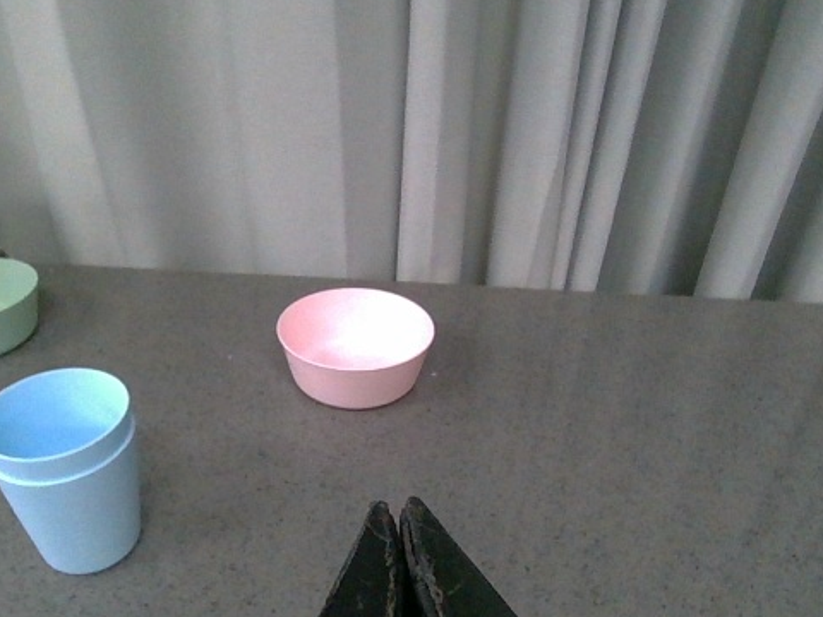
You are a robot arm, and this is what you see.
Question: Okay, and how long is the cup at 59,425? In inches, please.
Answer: 5 in

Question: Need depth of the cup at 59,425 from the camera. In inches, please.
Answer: 16 in

